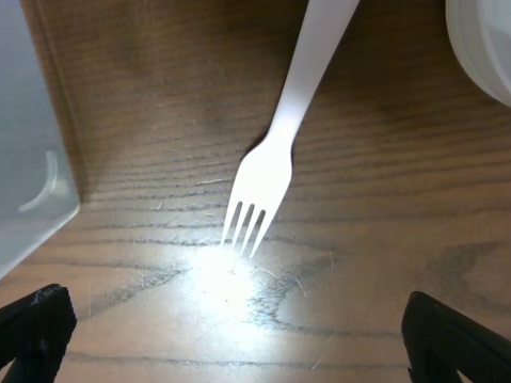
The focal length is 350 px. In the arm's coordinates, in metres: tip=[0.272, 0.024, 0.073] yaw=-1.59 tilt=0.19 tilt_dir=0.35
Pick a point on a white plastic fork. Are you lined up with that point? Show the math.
White plastic fork: at (265, 170)
Where the gripper would land: (245, 217)
Gap right in the picture ≈ 0.009 m
Gap up in the picture ≈ 0.026 m
Picture right, in the arm's axes = (cos(yaw), sin(yaw)) = (cos(-1.59), sin(-1.59)) = (-0.019, -1.000)
Picture up, in the arm's axes = (-sin(yaw), cos(yaw)) = (1.000, -0.019)
Move = gap right × picture right + gap up × picture up = 0.009 × (-0.019, -1.000) + 0.026 × (1.000, -0.019) = (0.026, -0.009) m
Goal = tip + move = (0.272, 0.024) + (0.026, -0.009) = (0.298, 0.015) m
Length of the move = √(0.026² + (-0.009)²) = 0.028 m
Lined up (within 0.02 m)? 0.028 ≥ 0.02, so no
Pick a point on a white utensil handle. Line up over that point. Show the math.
White utensil handle: at (317, 46)
Where the gripper would land: (245, 217)
Gap right in the picture ≈ 0.030 m
Gap up in the picture ≈ 0.081 m
Picture right, in the arm's axes = (cos(yaw), sin(yaw)) = (cos(-1.59), sin(-1.59)) = (-0.019, -1.000)
Picture up, in the arm's axes = (-sin(yaw), cos(yaw)) = (1.000, -0.019)
Move = gap right × picture right + gap up × picture up = 0.030 × (-0.019, -1.000) + 0.081 × (1.000, -0.019) = (0.080, -0.032) m
Goal = tip + move = (0.272, 0.024) + (0.080, -0.032) = (0.352, -0.008) m
Length of the move = √(0.080² + (-0.032)²) = 0.086 m
Lined up to begin with (within 0.02 m)? 0.086 ≥ 0.02, so no
